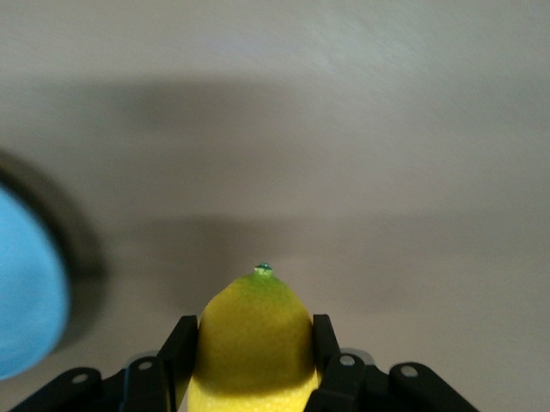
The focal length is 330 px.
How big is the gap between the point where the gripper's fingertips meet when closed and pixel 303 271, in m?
0.102

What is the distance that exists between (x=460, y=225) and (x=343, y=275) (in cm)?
9.6

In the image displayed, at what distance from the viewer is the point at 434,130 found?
0.734 ft

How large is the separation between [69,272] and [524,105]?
1.149 feet

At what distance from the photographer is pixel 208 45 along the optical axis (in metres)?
0.203

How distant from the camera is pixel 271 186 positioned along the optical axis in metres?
0.236

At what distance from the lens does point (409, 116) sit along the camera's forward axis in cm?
22.0

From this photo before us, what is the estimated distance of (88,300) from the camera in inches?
10.51

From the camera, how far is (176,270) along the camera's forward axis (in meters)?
0.258

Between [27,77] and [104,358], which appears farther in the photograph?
[104,358]

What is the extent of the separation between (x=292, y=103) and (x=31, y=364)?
274 millimetres

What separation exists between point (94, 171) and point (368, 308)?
0.233m

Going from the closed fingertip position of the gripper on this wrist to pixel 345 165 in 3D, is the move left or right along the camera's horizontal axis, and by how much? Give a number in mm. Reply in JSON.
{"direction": "right", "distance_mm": 58}

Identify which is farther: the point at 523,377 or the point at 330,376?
the point at 523,377

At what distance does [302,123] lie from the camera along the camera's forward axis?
0.724 ft

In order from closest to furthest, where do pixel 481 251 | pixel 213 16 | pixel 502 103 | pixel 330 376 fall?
1. pixel 330 376
2. pixel 213 16
3. pixel 502 103
4. pixel 481 251

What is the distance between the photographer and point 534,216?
0.248 metres

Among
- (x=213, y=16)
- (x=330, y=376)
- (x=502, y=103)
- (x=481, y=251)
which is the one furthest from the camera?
(x=481, y=251)

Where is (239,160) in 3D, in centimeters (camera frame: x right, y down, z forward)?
(-2.6, -3.2, 22.9)

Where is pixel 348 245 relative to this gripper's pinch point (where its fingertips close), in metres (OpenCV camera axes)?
(0.065, -0.031, 0.089)

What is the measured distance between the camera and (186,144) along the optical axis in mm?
224

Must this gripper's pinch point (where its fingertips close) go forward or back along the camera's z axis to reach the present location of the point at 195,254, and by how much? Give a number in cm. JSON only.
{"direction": "forward", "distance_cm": 9.0}

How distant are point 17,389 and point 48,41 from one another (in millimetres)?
299

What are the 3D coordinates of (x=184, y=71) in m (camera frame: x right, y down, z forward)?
(-0.058, -0.085, 0.208)

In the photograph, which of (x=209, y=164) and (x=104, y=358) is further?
(x=104, y=358)

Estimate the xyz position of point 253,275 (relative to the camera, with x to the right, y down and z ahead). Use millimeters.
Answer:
(-11, 31, 151)

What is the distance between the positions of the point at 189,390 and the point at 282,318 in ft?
0.164
